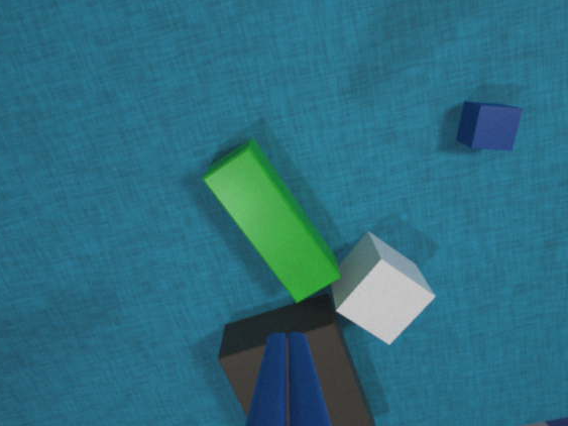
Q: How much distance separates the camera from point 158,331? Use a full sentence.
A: Point 158,331 is at a depth of 30.4 centimetres.
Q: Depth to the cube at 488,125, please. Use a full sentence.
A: From where the picture was taken, the cube at 488,125 is about 23.2 centimetres away.
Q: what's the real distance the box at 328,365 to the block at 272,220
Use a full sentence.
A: The box at 328,365 and the block at 272,220 are 10.0 centimetres apart.
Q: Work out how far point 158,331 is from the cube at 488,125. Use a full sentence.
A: Going straight from point 158,331 to the cube at 488,125 covers 24.8 centimetres.
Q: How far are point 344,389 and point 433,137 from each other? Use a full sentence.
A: The estimated distance from point 433,137 to point 344,389 is 16.6 centimetres.
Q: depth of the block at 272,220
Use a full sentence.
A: The camera depth at the block at 272,220 is 24.4 centimetres.
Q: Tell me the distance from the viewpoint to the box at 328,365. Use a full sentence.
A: The camera sees the box at 328,365 at a depth of 26.8 centimetres.
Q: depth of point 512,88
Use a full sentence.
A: From the lens, point 512,88 is about 24.7 centimetres away.
